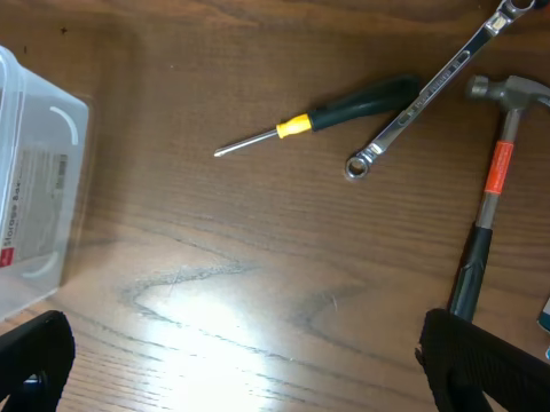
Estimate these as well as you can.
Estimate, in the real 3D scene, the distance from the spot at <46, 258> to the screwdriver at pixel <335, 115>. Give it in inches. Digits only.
9
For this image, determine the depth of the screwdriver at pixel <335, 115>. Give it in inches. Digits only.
10
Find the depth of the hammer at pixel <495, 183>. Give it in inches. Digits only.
10
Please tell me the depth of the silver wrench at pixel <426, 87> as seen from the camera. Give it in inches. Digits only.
10
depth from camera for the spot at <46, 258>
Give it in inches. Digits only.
10
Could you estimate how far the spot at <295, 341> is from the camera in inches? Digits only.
11
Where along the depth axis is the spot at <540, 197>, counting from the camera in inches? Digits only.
11
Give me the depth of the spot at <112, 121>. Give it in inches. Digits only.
11
